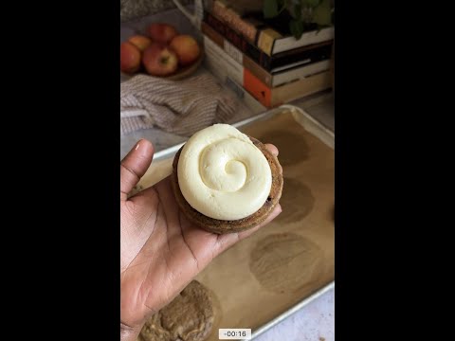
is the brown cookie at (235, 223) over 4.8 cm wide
yes
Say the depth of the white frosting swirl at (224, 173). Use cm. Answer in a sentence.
The z-distance from the camera to the white frosting swirl at (224, 173) is 47.9 cm.
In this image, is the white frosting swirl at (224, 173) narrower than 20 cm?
yes
